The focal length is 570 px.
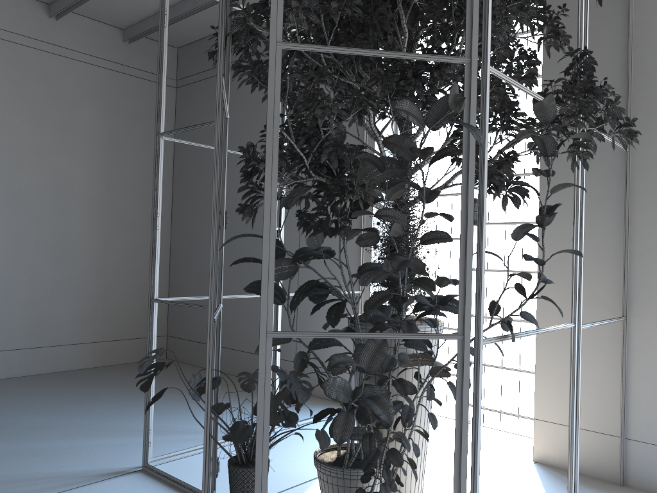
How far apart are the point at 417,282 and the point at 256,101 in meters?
5.00

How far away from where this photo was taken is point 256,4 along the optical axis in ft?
10.2

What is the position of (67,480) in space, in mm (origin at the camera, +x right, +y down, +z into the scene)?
(-1653, 1479, 3598)

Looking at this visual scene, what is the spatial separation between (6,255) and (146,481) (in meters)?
3.91

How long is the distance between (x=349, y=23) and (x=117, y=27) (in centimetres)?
545

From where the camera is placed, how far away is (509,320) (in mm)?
2466

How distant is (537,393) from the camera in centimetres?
421

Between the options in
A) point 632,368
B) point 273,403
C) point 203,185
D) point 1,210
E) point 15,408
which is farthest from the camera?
point 203,185

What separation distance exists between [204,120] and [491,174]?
532 centimetres

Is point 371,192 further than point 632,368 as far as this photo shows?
No

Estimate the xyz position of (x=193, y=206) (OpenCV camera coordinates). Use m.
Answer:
(-1.80, -0.53, 7.57)

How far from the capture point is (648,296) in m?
3.75

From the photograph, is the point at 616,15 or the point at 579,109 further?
the point at 616,15

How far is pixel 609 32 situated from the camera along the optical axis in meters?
3.97

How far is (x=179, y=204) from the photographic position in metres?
7.79

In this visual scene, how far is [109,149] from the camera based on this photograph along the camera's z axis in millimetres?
7232

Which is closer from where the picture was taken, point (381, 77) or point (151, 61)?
point (381, 77)

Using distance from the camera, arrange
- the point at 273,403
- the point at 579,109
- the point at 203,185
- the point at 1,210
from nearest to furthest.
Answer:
the point at 273,403 < the point at 579,109 < the point at 1,210 < the point at 203,185

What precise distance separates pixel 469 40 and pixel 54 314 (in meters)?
6.10

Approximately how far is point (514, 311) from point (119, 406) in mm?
4151

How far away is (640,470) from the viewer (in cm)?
374

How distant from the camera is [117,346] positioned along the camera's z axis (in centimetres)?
734

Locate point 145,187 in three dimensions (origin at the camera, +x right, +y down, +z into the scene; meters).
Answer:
(-2.45, -0.78, 7.61)
